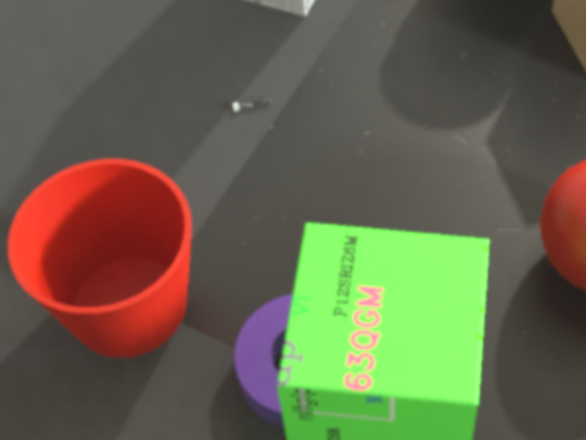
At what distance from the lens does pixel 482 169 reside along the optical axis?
674 millimetres

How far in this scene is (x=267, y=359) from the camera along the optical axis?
1.960 feet

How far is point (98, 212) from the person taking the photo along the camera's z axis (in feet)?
2.051

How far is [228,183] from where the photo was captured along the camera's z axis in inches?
26.85

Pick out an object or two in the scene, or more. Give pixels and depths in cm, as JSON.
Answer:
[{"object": "cup", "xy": [106, 253], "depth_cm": 64.8}]

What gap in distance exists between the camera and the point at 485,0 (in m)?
0.747
